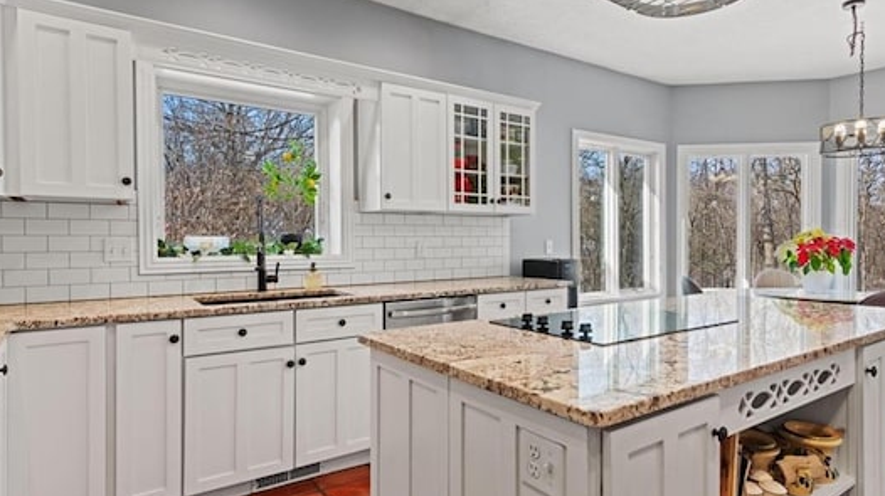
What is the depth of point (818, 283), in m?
3.975
